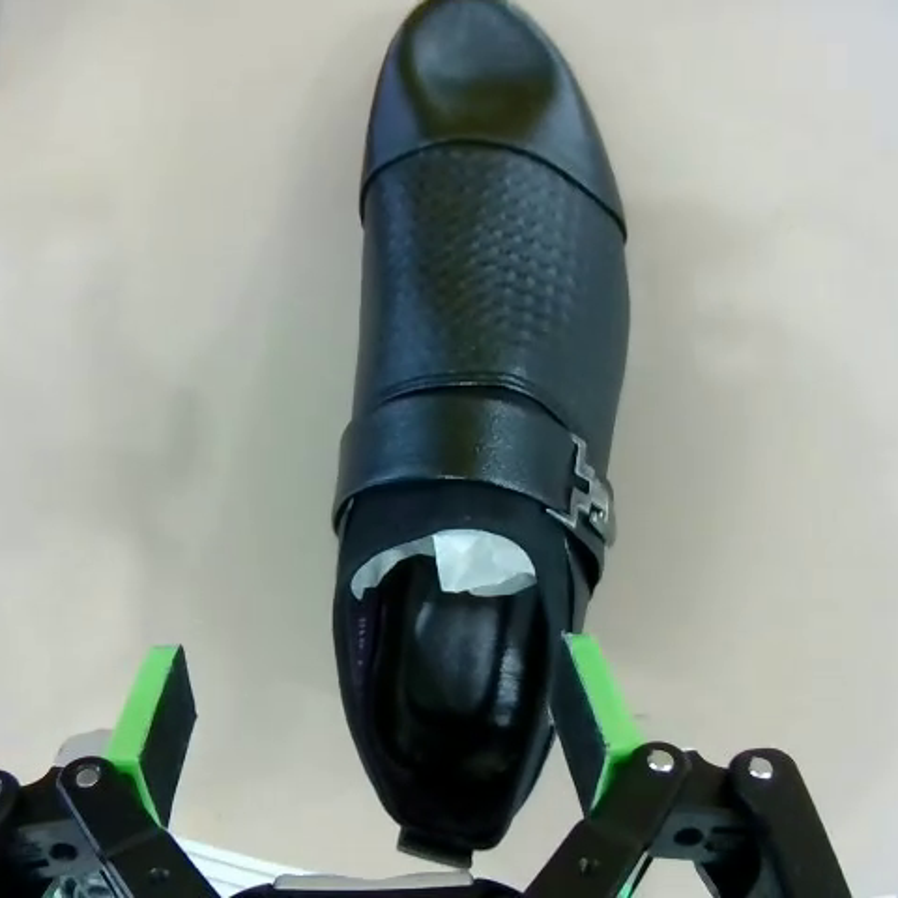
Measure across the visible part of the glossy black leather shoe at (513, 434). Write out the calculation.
True size ≈ 7.1 cm
Edge pixels: (352, 421), (611, 443)
Size in the image = √((611 − 352)² + (443 − 421)²) = 260 px
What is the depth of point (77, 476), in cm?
29.5
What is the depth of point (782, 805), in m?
0.075
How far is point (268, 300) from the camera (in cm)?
25.2
